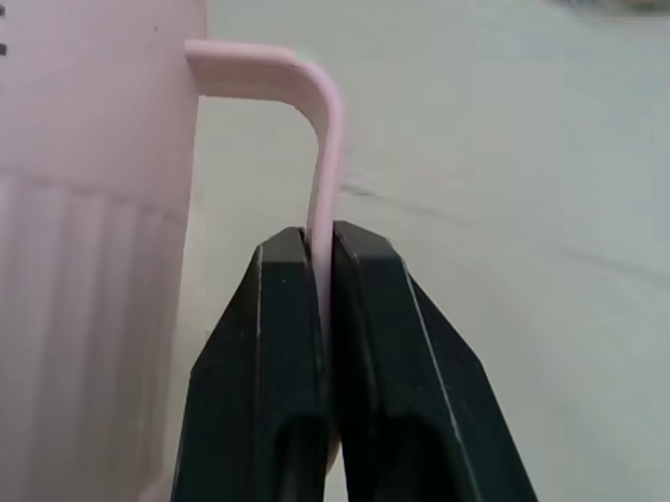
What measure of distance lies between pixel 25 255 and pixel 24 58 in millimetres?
27

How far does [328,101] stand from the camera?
0.093 meters

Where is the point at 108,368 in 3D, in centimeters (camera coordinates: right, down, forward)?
(-3.2, 1.7, 7.7)

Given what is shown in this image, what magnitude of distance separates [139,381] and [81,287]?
0.019m

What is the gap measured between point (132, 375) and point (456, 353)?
0.048 meters

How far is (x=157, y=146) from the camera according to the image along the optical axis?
0.285ft

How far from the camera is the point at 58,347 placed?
0.071 metres

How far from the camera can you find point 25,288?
6.8 cm

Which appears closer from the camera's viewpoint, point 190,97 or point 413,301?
point 413,301

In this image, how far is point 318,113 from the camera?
95 millimetres

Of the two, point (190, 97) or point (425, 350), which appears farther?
point (190, 97)

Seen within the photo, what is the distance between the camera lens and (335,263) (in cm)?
8.1

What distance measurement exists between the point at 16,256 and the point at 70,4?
3.7 cm

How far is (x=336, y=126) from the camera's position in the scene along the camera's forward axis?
9.2cm

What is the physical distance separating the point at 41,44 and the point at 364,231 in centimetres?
5.4

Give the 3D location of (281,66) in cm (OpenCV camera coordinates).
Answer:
(-0.9, -3.3, 9.5)

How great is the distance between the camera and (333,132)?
9.2cm

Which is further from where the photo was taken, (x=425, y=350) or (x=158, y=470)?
(x=158, y=470)

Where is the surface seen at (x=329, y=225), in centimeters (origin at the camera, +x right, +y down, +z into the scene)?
(-0.1, -0.4, 8.6)

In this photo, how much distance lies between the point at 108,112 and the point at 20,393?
0.041 metres

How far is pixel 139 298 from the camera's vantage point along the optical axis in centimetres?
8.3
